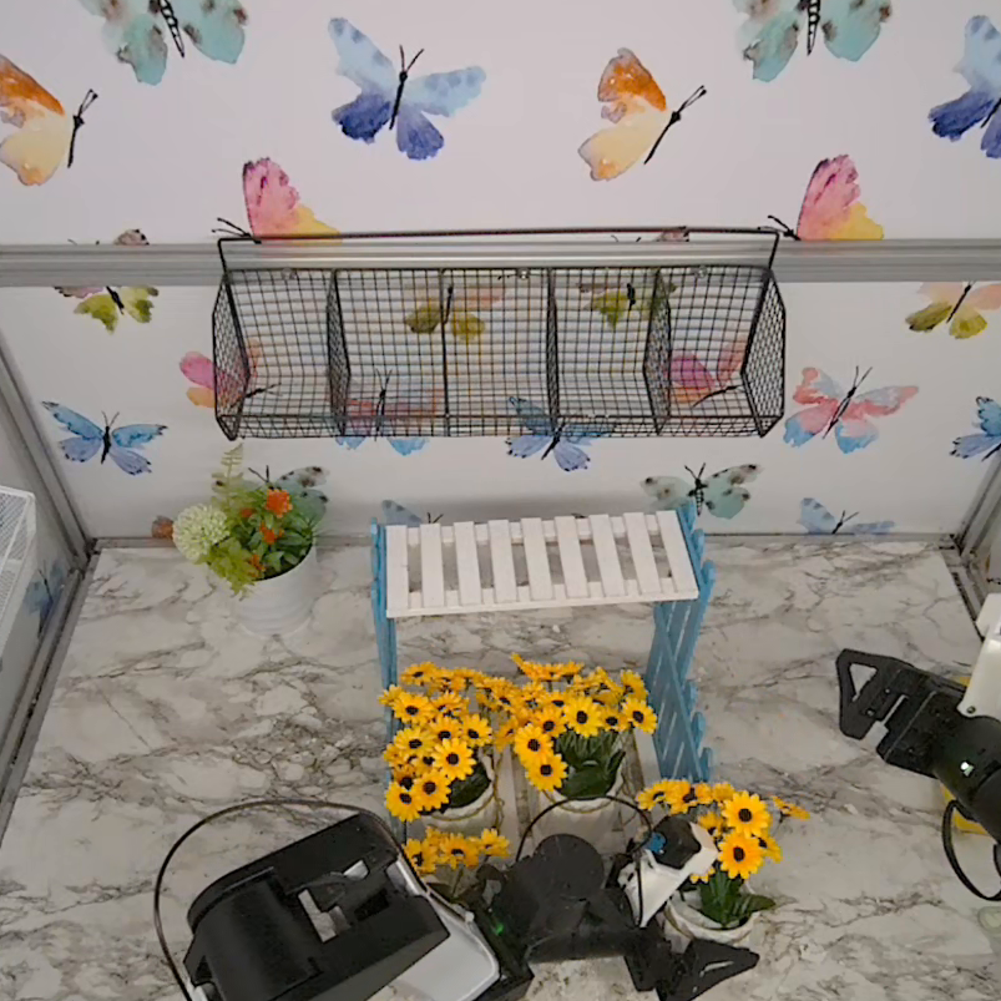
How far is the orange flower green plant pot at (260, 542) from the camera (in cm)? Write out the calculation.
Physical size ≈ 11.4 cm
Opposite edges: (223, 580), (298, 505)
Size in pixels = √((298 - 223)² + (580 - 505)²) = 106 px
Focal length ≈ 940 px
Distance from the camera = focal length × physical size / size in pixels = 940 × 11.4 / 106 = 101.1 cm
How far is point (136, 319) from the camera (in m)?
1.026
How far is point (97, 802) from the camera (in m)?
0.993
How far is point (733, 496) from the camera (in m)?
1.227
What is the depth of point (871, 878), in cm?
94.3
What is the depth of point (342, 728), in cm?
105.3
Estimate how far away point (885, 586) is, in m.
1.195
